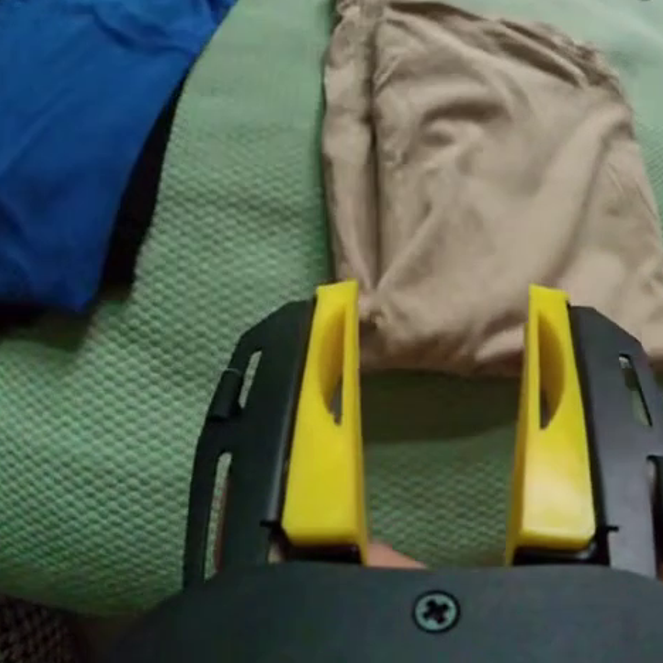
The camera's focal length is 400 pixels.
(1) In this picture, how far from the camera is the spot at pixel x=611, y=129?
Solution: 325 millimeters
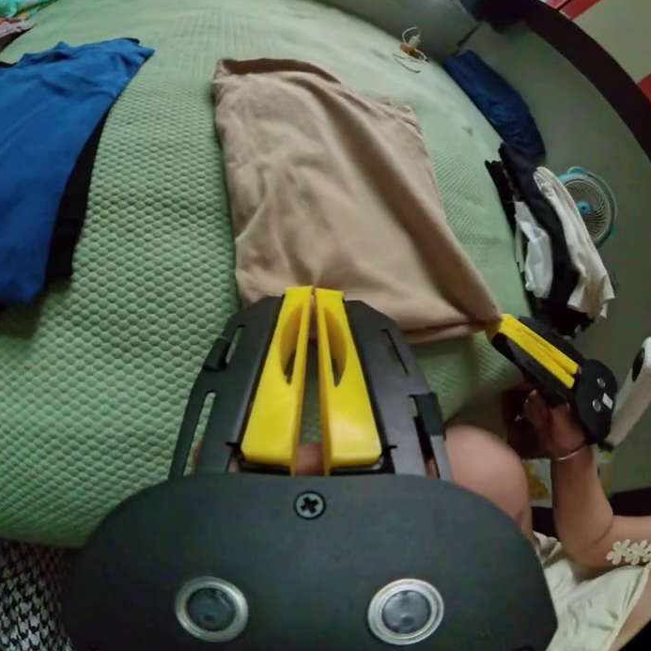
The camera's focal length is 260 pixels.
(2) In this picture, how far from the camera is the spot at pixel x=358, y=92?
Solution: 377 millimeters
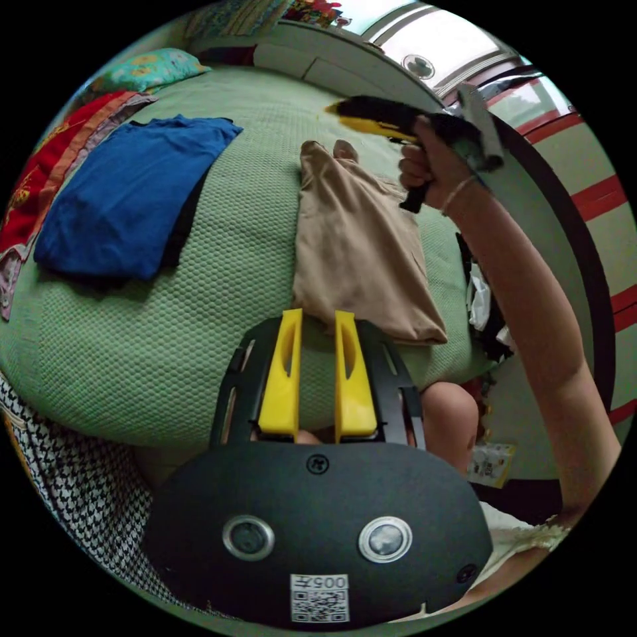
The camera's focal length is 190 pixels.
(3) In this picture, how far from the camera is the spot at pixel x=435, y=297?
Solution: 423 millimeters
